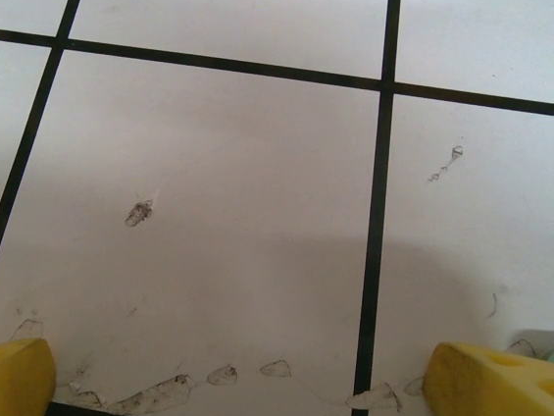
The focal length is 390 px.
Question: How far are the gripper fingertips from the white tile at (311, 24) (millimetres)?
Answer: Looks like 98 millimeters.

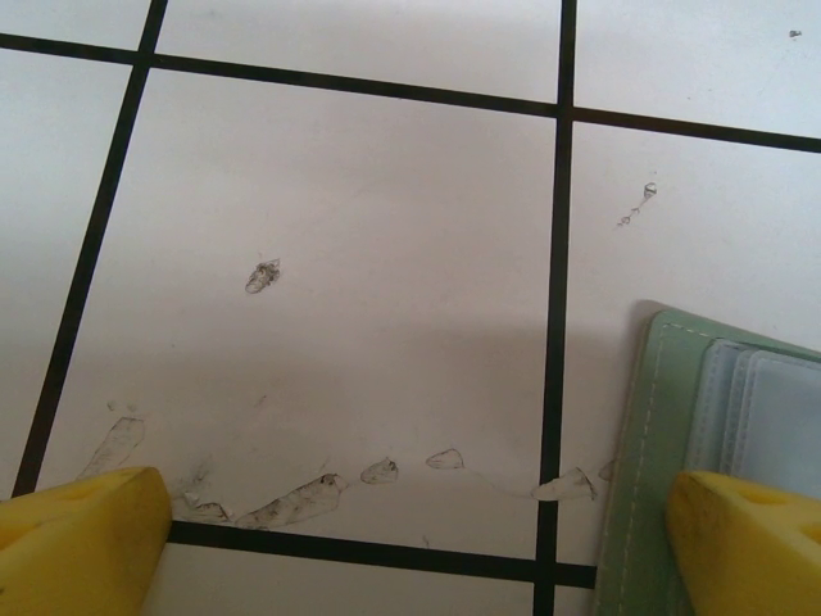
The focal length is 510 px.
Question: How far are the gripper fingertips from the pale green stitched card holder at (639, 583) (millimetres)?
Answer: Looks like 46 millimeters.

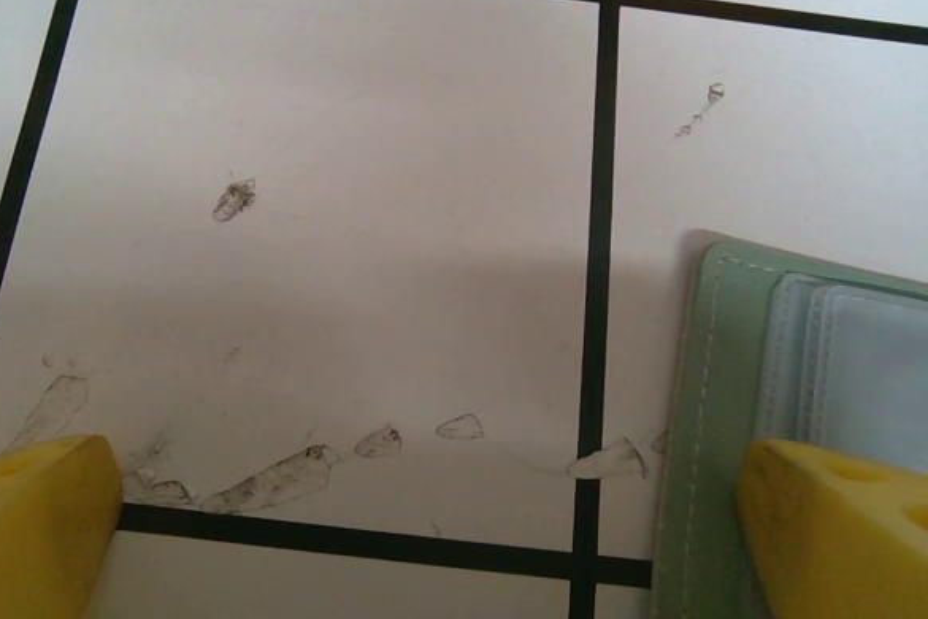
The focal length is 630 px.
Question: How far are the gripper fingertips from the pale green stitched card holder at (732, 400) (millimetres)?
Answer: Looks like 51 millimeters.

